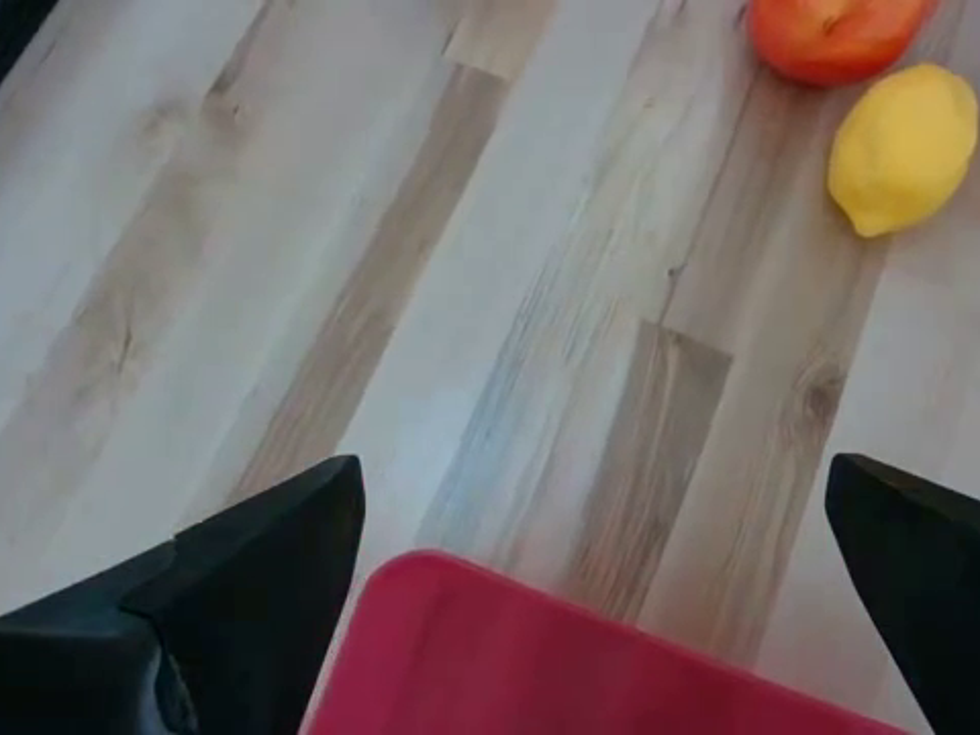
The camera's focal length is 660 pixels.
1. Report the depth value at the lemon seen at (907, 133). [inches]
~9.5 in
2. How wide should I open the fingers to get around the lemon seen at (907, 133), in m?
~0.063 m
